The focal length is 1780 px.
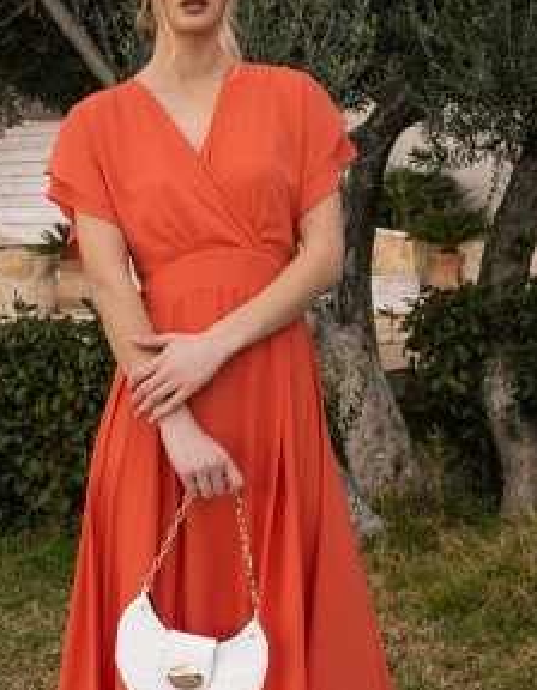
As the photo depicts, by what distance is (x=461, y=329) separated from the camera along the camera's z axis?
922cm

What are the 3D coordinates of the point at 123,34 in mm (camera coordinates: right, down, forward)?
(-691, -1478, 8505)

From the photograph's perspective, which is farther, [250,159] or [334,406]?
[334,406]

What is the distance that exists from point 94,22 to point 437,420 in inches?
108

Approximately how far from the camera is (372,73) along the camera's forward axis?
8727mm

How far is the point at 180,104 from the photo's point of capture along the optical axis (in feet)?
11.4

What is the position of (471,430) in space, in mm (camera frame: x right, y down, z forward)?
(1062, 448, 9430)

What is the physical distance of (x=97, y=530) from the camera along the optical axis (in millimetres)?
3471

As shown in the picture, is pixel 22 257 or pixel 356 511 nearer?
pixel 356 511

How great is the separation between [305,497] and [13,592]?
430cm

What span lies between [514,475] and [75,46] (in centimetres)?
308

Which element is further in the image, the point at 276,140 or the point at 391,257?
the point at 391,257

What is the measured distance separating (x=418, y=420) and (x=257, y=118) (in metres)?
6.32

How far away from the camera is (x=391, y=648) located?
665 centimetres

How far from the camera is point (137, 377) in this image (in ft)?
10.9

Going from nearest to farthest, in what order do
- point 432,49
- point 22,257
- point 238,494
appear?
point 238,494, point 432,49, point 22,257

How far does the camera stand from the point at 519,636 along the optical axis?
6.69m

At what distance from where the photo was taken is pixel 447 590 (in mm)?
7146

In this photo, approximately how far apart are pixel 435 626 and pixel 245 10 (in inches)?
104

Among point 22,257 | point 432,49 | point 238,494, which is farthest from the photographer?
point 22,257

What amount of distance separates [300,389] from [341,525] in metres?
0.29

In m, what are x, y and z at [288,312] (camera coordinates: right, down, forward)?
(0.04, -0.06, 3.39)

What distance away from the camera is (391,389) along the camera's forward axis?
952 centimetres
